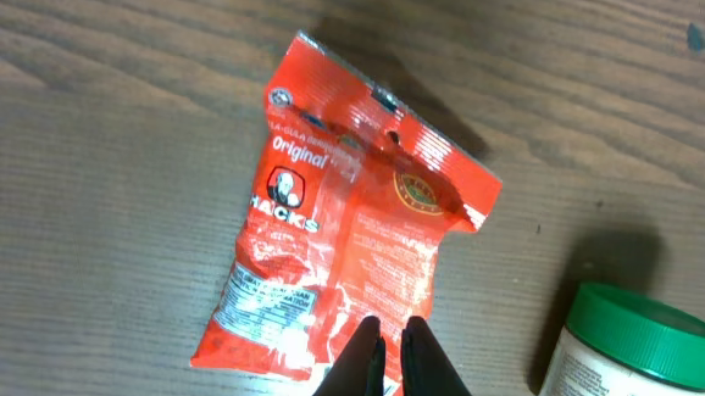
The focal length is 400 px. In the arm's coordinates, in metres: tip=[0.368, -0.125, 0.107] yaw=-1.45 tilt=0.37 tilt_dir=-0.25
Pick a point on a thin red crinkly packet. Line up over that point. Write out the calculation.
Thin red crinkly packet: at (367, 185)
Where the gripper would land: (359, 249)
Offset right in the picture: about 0.004 m
Offset up in the picture: about 0.030 m
Picture right, in the arm's axes = (cos(yaw), sin(yaw)) = (cos(-1.45), sin(-1.45)) = (0.121, -0.993)
Picture up, in the arm's axes = (-sin(yaw), cos(yaw)) = (0.993, 0.121)
Move = offset right * picture right + offset up * picture up = 0.004 * (0.121, -0.993) + 0.030 * (0.993, 0.121) = (0.030, 0.000) m
New position = tip + move = (0.368, -0.125) + (0.030, 0.000) = (0.398, -0.125) m
Distance to move = sqrt(0.030^2 + 0.000^2) = 0.030 m
Lined up before moving (within 0.02 m)? 0.030 >= 0.02, so no
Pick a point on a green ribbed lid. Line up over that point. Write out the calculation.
Green ribbed lid: at (642, 332)
Where the gripper would land: (359, 249)
Offset right in the picture: about 0.125 m
Offset up in the picture: about -0.033 m
Picture right, in the arm's axes = (cos(yaw), sin(yaw)) = (cos(-1.45), sin(-1.45)) = (0.121, -0.993)
Picture up, in the arm's axes = (-sin(yaw), cos(yaw)) = (0.993, 0.121)
Move = offset right * picture right + offset up * picture up = 0.125 * (0.121, -0.993) + (-0.033) * (0.993, 0.121) = (-0.018, -0.128) m
New position = tip + move = (0.368, -0.125) + (-0.018, -0.128) = (0.350, -0.253) m
Distance to move = sqrt((-0.018)^2 + (-0.128)^2) = 0.129 m
Lined up before moving (within 0.02 m)? 0.129 >= 0.02, so no
